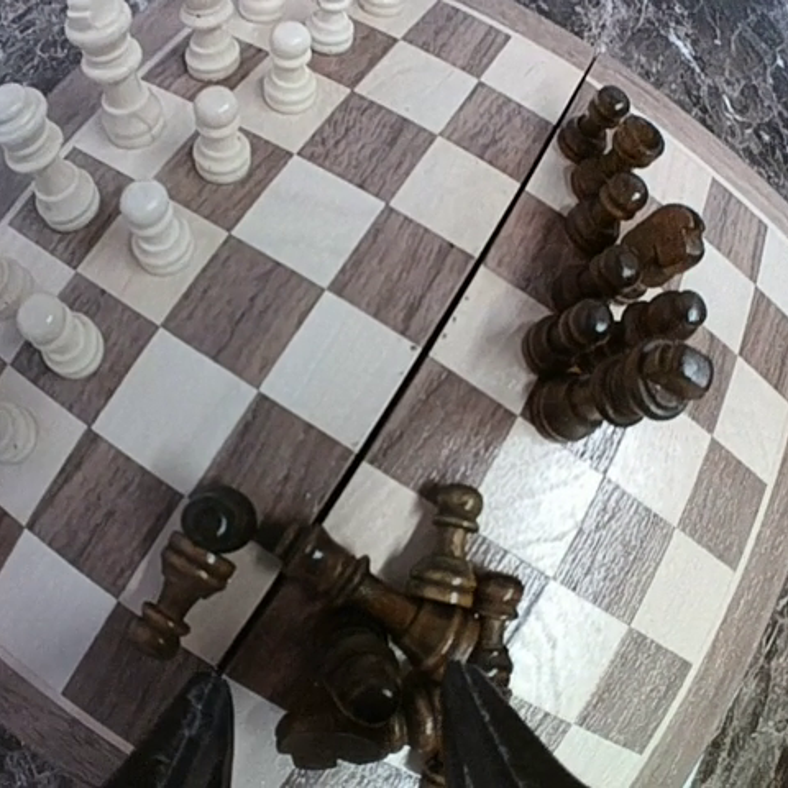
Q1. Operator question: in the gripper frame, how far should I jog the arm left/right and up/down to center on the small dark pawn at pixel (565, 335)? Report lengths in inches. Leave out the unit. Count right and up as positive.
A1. (2.1, 2.0)

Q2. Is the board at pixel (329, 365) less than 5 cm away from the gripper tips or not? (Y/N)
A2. N

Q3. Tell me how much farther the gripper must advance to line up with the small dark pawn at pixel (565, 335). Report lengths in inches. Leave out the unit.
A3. 2.1

